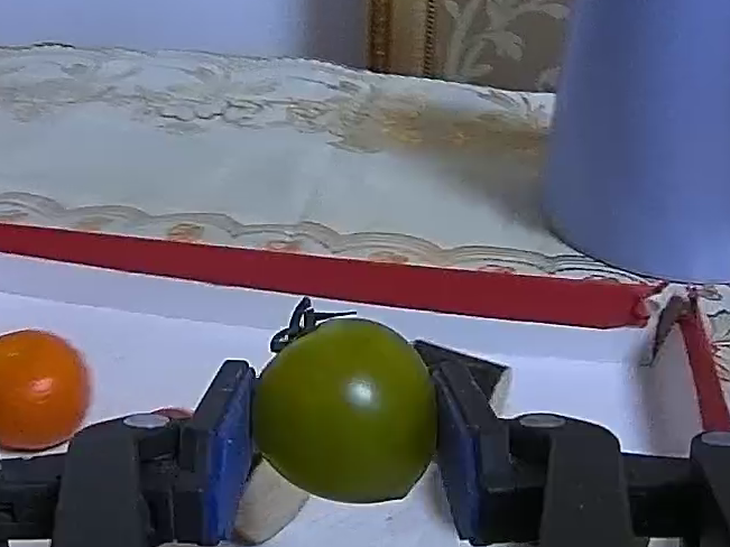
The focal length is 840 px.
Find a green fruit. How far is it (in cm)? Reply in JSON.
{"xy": [345, 425], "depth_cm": 12.2}
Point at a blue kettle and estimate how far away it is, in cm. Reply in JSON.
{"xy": [701, 52], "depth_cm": 35.9}
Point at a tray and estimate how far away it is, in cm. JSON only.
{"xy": [306, 270], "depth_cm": 34.0}
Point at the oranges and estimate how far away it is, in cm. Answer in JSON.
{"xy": [30, 388], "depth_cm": 26.2}
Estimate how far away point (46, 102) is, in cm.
61.6
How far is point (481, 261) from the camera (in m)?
0.415
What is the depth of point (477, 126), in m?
0.590
